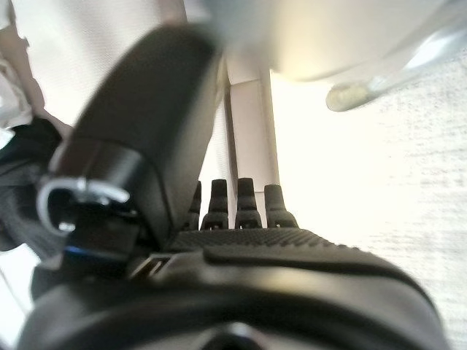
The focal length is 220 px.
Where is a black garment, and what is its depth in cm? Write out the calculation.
Position in the image: (25, 158)
Edge pixels: (31, 123), (31, 249)
Size in the image = 249 - 123 = 126 px
True size ~ 20.8 cm
Distance = focal length * true size / size in the image = 220 * 20.8 / 126 = 36.3 cm
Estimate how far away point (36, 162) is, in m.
0.337
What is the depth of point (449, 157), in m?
0.486
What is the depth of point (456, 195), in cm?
50.8
